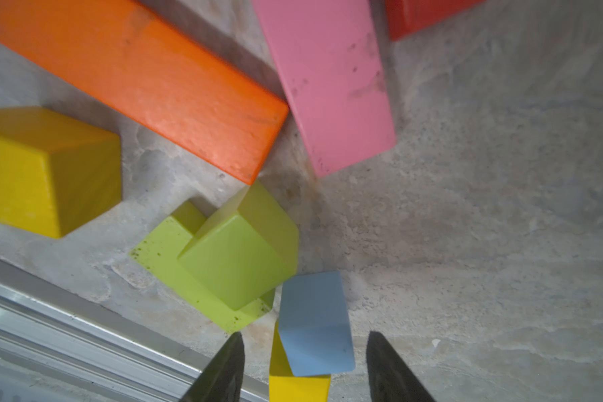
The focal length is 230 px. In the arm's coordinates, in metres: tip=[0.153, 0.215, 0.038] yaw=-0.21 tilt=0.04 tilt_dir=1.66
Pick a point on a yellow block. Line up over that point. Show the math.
Yellow block: pixel (299, 386)
Where the gripper would land: (306, 342)
Gap right in the image ~ -0.004 m
Gap up in the image ~ -0.026 m
Image right, in the arm's axes = (cos(yaw), sin(yaw)) = (cos(-0.21), sin(-0.21)) = (0.978, -0.208)
Image up, in the arm's axes = (-sin(yaw), cos(yaw)) = (0.208, 0.978)
Move = gap right * image right + gap up * image up = -0.004 * (0.978, -0.208) + (-0.026) * (0.208, 0.978) = (-0.009, -0.025) m
New position = tip + move = (0.153, 0.215) + (-0.009, -0.025) = (0.144, 0.190) m
Distance to move = sqrt((-0.009)**2 + (-0.025)**2) = 0.027 m
Lined up before moving (within 0.02 m)? 0.027 >= 0.02, so no
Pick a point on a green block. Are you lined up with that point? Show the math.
Green block: pixel (237, 257)
Where the gripper would land: (306, 342)
Gap right in the image ~ -0.026 m
Gap up in the image ~ 0.039 m
Image right, in the arm's axes = (cos(yaw), sin(yaw)) = (cos(-0.21), sin(-0.21)) = (0.978, -0.208)
Image up, in the arm's axes = (-sin(yaw), cos(yaw)) = (0.208, 0.978)
Move = gap right * image right + gap up * image up = -0.026 * (0.978, -0.208) + 0.039 * (0.208, 0.978) = (-0.017, 0.044) m
New position = tip + move = (0.153, 0.215) + (-0.017, 0.044) = (0.136, 0.259) m
Distance to move = sqrt((-0.017)**2 + 0.044**2) = 0.047 m
Lined up (within 0.02 m)? 0.047 >= 0.02, so no
